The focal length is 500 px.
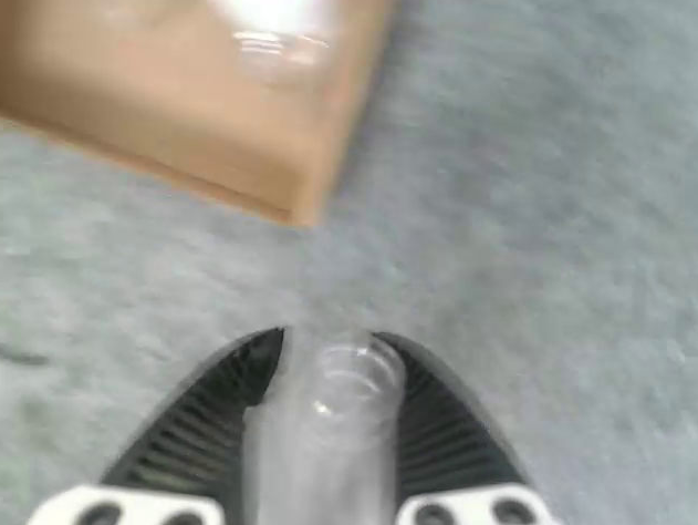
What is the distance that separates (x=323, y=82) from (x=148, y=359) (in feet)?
0.537

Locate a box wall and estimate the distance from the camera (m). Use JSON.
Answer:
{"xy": [215, 94], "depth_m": 0.240}

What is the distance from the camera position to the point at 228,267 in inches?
9.90

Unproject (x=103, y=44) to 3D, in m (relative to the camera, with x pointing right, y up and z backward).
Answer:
(-0.113, 0.100, -0.233)

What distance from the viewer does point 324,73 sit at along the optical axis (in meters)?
0.242

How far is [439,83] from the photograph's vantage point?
0.248m

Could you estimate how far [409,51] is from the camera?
245 mm

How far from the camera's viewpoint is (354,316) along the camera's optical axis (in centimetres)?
26.1

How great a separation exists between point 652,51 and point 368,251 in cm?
17.7

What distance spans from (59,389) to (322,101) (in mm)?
195

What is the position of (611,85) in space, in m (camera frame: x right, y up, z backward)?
(0.134, 0.091, -0.254)

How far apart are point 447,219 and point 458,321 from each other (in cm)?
5.5

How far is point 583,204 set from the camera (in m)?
0.262

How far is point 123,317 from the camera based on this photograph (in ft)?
0.825

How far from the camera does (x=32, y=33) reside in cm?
23.0

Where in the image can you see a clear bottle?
(339, 415)
